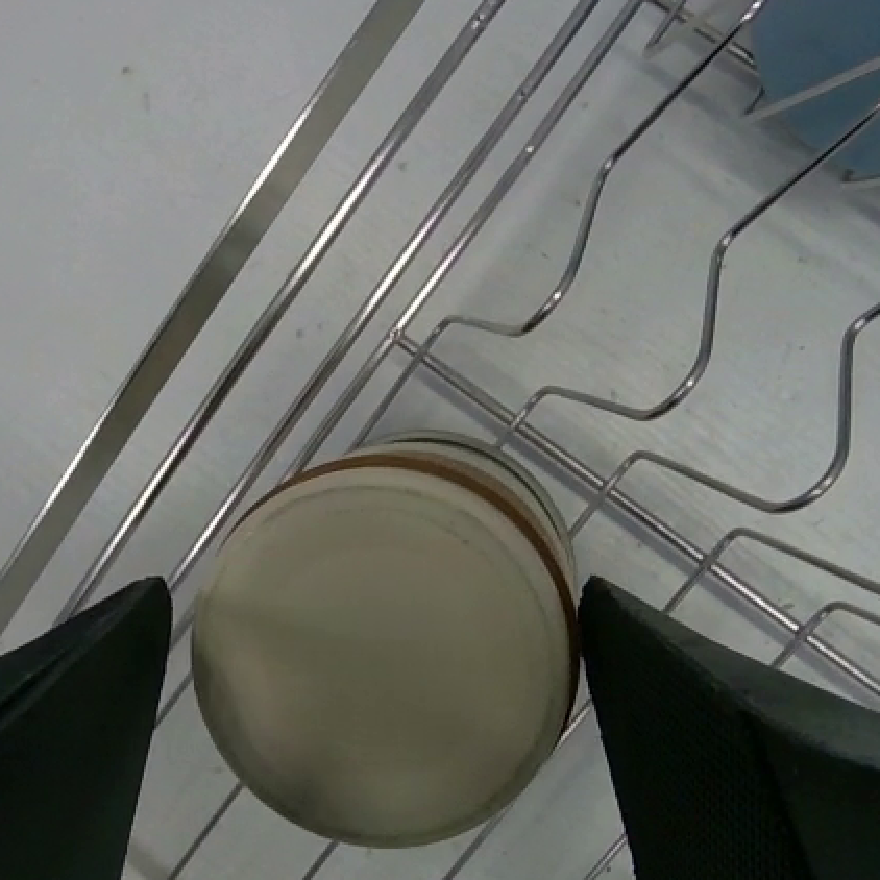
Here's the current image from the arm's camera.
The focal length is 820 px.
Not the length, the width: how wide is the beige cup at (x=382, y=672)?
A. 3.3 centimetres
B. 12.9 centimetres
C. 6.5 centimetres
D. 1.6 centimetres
C
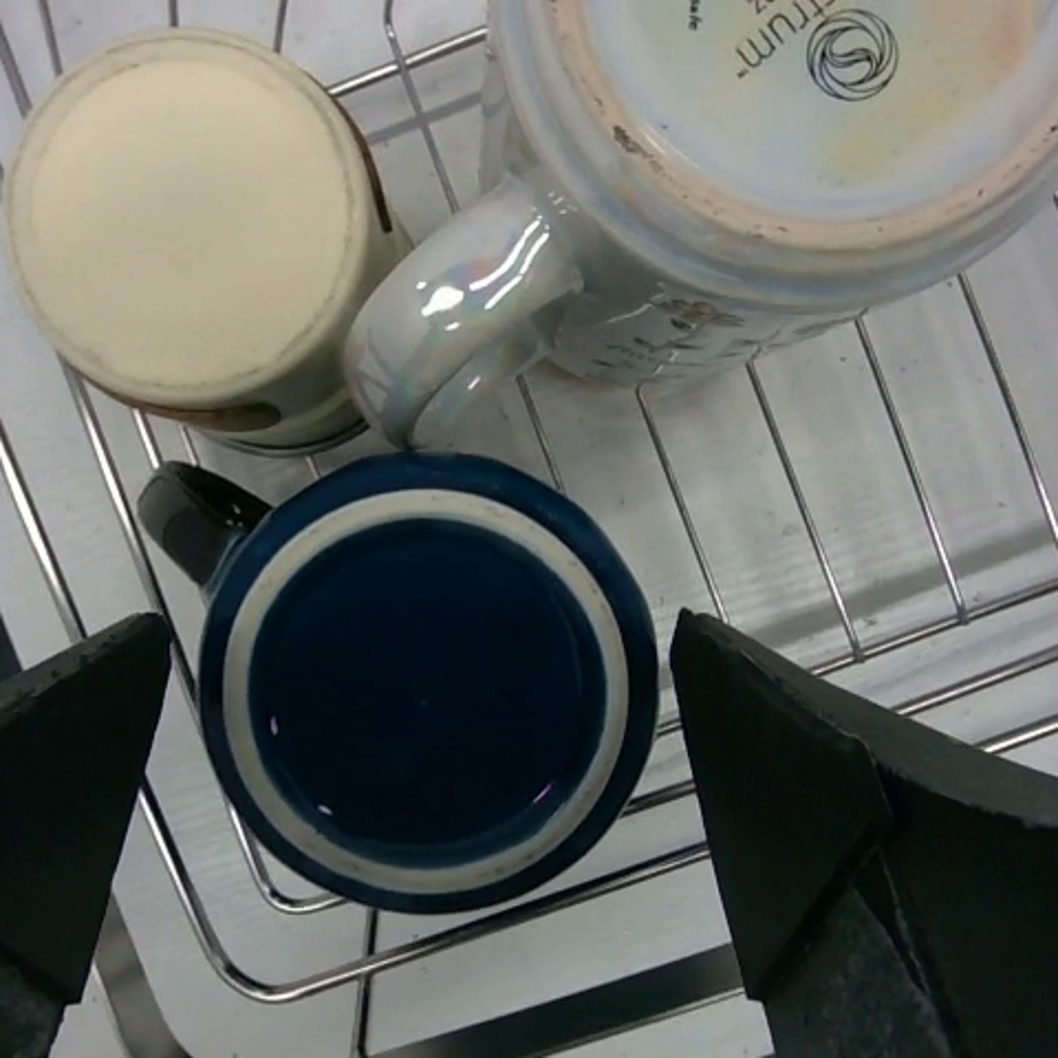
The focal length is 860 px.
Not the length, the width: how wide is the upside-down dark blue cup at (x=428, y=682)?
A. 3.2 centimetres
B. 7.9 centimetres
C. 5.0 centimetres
B
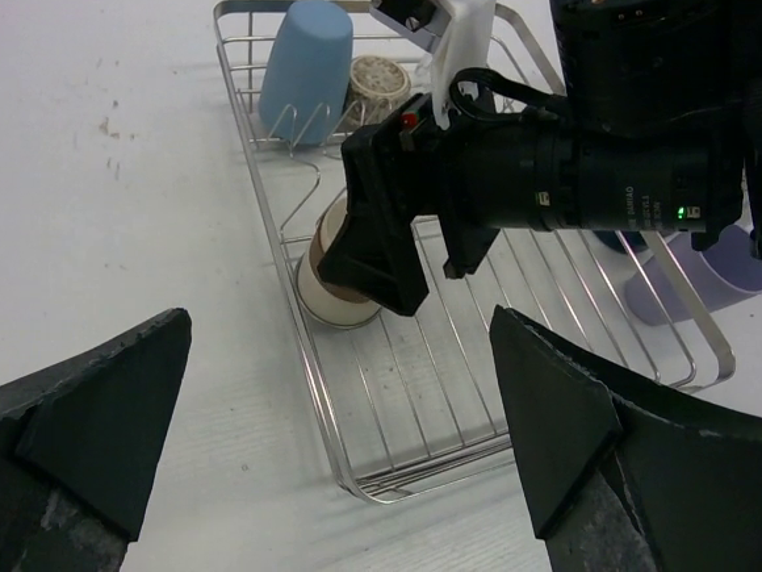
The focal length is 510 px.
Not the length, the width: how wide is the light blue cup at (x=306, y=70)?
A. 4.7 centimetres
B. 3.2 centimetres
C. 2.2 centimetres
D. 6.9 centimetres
D
